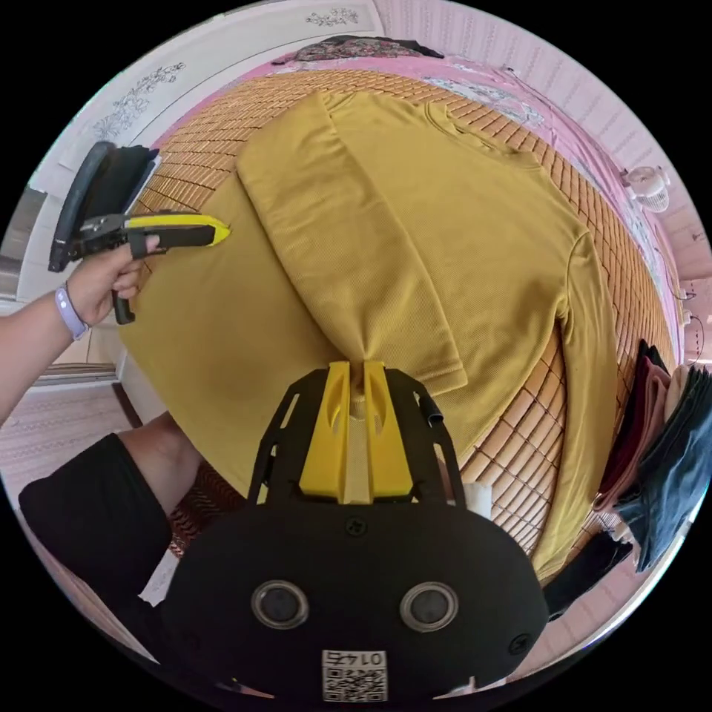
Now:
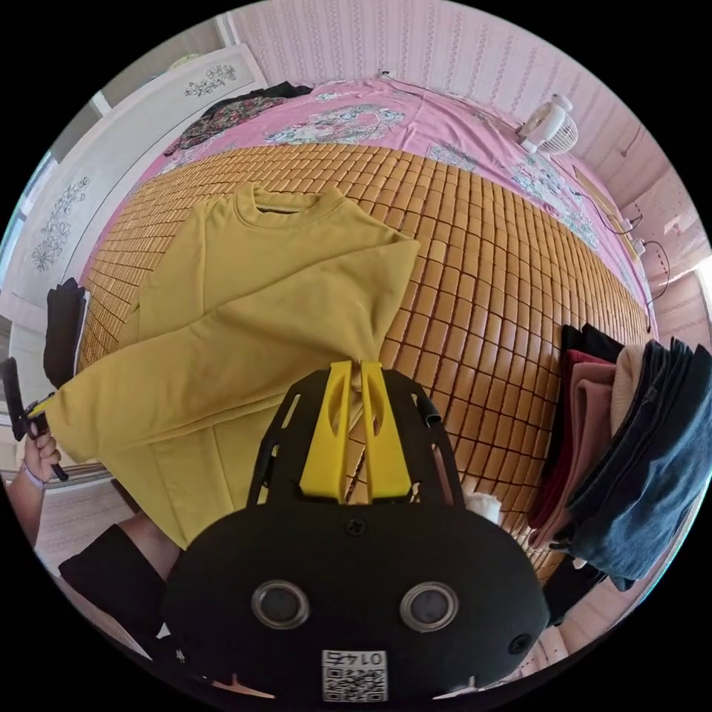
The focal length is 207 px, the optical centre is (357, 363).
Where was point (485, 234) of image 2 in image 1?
[611, 246]
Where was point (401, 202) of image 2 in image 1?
[565, 191]
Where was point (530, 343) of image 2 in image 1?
[626, 339]
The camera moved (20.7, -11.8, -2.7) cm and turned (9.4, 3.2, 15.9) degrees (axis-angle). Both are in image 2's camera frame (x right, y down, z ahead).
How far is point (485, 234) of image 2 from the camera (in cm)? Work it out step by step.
Same point in image 1: (611, 246)
Lens distortion: too large to triangulate
Depth by eye ≈ 26.0 cm
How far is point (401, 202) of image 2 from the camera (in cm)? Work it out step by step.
Same point in image 1: (565, 191)
Lens distortion: too large to triangulate
Depth by eye ≈ 27.2 cm
